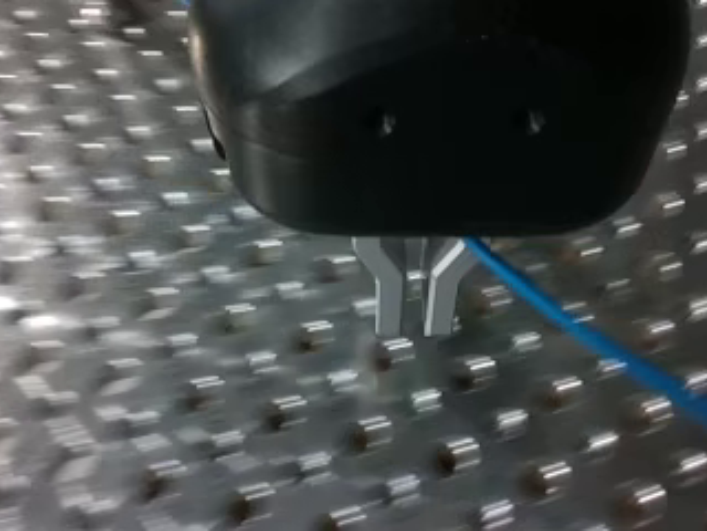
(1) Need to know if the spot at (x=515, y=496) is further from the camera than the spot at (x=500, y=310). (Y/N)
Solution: N
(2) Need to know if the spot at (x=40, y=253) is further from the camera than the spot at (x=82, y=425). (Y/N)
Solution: Y
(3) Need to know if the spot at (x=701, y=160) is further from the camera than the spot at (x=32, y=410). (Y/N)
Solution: Y
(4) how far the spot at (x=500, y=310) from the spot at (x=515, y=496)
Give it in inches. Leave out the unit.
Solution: 1.8
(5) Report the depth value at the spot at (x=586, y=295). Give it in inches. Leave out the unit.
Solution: 6.6
